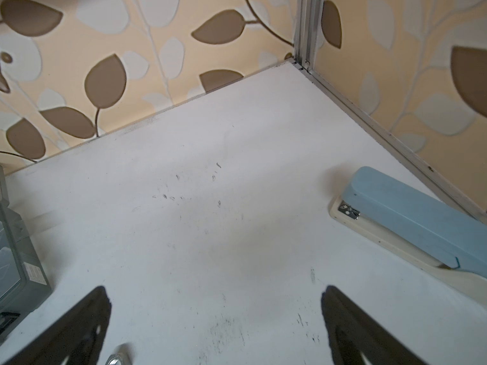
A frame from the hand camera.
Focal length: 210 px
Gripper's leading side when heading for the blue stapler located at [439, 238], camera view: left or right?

right

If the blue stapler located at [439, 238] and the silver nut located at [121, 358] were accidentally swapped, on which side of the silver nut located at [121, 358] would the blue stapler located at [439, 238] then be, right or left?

left

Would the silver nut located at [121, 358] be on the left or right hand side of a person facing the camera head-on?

right

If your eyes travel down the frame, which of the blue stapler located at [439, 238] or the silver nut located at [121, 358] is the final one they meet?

the silver nut

